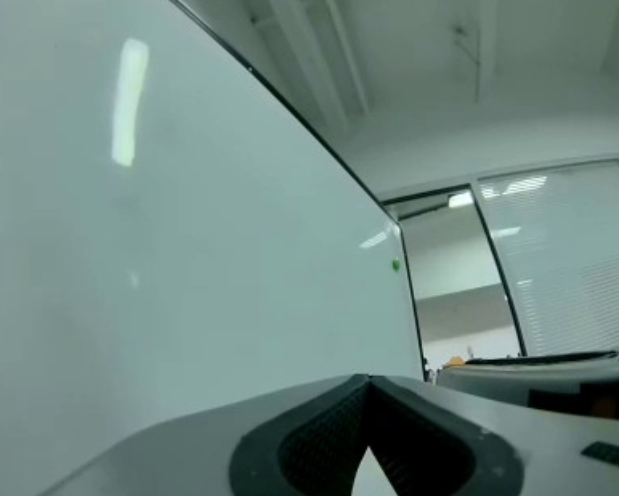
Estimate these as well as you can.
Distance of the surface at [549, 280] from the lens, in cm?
86.9 cm

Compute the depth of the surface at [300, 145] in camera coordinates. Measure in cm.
37.6 cm

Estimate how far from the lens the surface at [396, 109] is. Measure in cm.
185.0 cm

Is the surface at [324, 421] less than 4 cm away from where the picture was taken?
no

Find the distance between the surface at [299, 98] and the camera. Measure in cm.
191.1 cm

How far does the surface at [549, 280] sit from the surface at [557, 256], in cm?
16.0 cm

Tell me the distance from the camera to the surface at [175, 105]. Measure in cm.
21.1 cm

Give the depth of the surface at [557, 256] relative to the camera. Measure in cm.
88.5 cm

